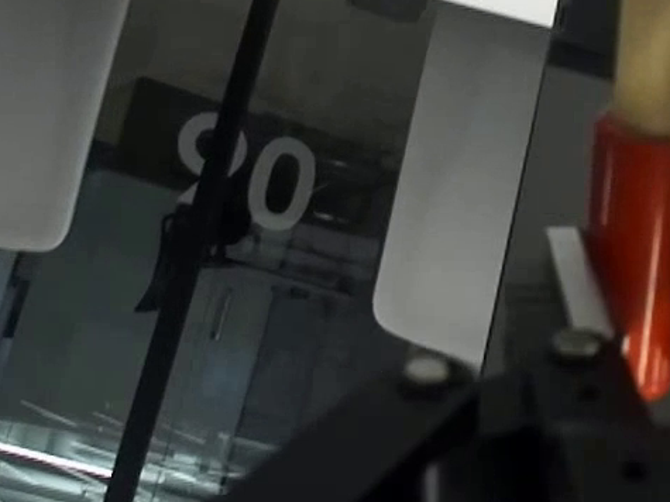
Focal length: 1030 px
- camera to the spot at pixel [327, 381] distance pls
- Estimated at 529 cm.
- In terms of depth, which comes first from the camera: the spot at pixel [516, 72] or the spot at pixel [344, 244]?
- the spot at pixel [516, 72]
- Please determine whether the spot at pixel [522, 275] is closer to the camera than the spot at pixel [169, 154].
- Yes.
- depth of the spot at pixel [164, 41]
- Somewhere near 466 cm.
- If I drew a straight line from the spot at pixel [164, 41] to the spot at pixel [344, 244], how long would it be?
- 133 cm or so.
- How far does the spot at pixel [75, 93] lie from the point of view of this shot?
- I'd say 147 cm.
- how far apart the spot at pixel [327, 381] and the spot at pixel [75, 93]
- Around 393 cm.
